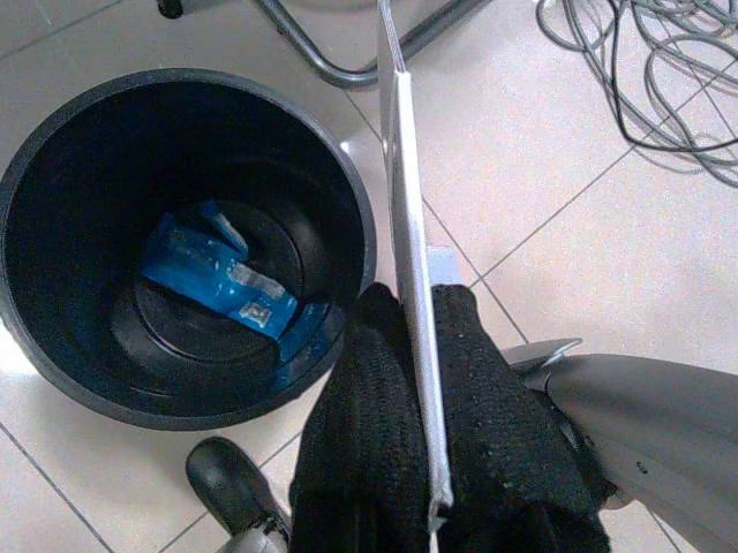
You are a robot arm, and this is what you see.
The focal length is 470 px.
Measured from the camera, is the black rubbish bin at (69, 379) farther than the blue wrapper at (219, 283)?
no
